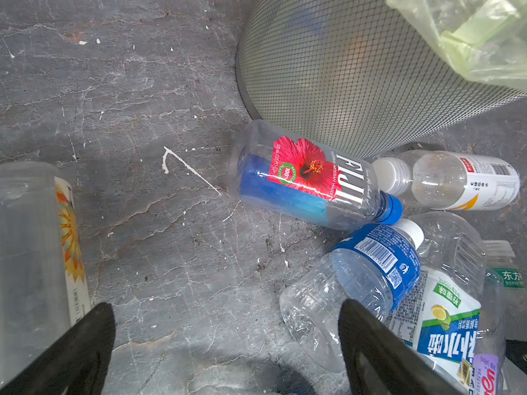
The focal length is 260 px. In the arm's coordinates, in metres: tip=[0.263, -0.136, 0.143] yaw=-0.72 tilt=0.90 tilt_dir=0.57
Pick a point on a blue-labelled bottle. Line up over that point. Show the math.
Blue-labelled bottle: pixel (361, 284)
Going straight down, the gripper lands at: (176, 302)
Gap right in the image ≈ 0.134 m
Gap up in the image ≈ 0.011 m
Image right, in the arm's axes = (cos(yaw), sin(yaw)) = (cos(-0.72), sin(-0.72)) = (0.752, -0.659)
Image up, in the arm's axes = (-sin(yaw), cos(yaw)) = (0.659, 0.752)
Move = gap right · image right + gap up · image up = 0.134 · (0.752, -0.659) + 0.011 · (0.659, 0.752) = (0.108, -0.080) m
New position = tip + move = (0.263, -0.136) + (0.108, -0.080) = (0.371, -0.216) m
Distance to move = √(0.108² + (-0.080)²) = 0.134 m
Lined up before the move (within 0.02 m)? 0.134 ≥ 0.02, so no
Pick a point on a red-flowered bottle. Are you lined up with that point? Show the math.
Red-flowered bottle: pixel (310, 181)
Going straight down, the gripper lands at: (176, 302)
Gap right in the image ≈ 0.090 m
Gap up in the image ≈ 0.083 m
Image right, in the arm's axes = (cos(yaw), sin(yaw)) = (cos(-0.72), sin(-0.72)) = (0.752, -0.659)
Image up, in the arm's axes = (-sin(yaw), cos(yaw)) = (0.659, 0.752)
Move = gap right · image right + gap up · image up = 0.090 · (0.752, -0.659) + 0.083 · (0.659, 0.752) = (0.122, 0.003) m
New position = tip + move = (0.263, -0.136) + (0.122, 0.003) = (0.385, -0.133) m
Distance to move = √(0.122² + 0.003²) = 0.122 m
Lined up (within 0.02 m)? 0.122 ≥ 0.02, so no
